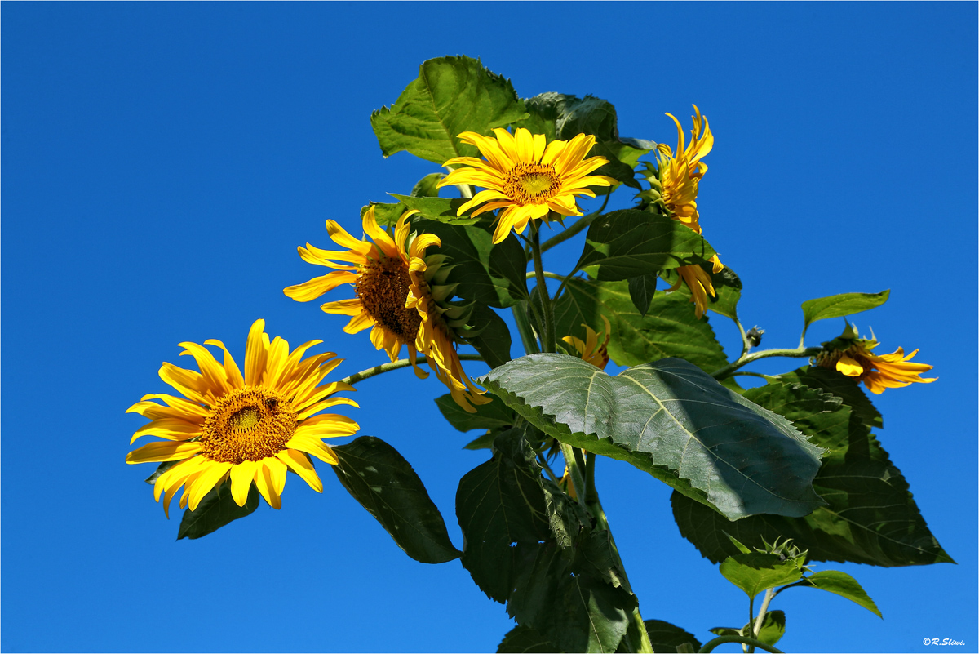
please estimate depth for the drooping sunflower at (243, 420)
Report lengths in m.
It's 0.673 m away.
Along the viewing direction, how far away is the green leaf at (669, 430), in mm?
About 584 mm.
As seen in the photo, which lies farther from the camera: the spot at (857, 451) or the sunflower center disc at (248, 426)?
The spot at (857, 451), it's more distant.
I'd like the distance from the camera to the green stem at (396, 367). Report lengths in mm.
Roughly 713 mm.
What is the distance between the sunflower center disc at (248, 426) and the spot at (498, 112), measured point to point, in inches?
That's roughly 10.8 in.
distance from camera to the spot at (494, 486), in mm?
It's about 707 mm away.
